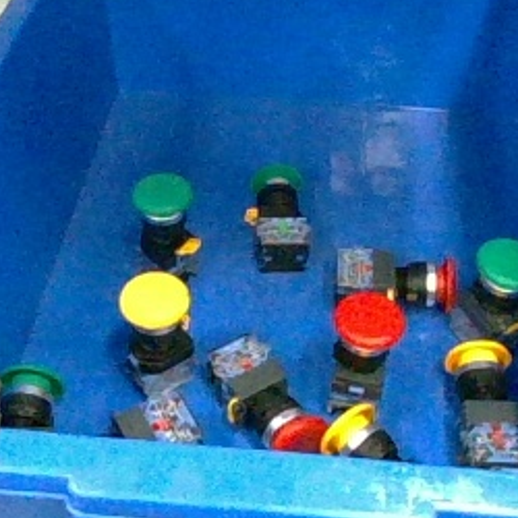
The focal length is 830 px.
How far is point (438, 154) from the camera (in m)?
0.680
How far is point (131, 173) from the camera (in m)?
0.653
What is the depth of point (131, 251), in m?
0.583
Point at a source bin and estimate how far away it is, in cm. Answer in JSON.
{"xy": [218, 475], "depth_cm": 27.6}
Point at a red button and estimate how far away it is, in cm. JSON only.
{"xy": [369, 324], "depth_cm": 46.0}
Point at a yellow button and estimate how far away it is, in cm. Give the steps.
Position in the image: (152, 303)
Edges: (119, 303), (189, 303)
Size in the image = 189 - 119 = 70 px
Real size ≈ 3.9 cm
Distance from the camera = focal length × real size / size in the image = 830 × 3.9 / 70 = 46.2 cm
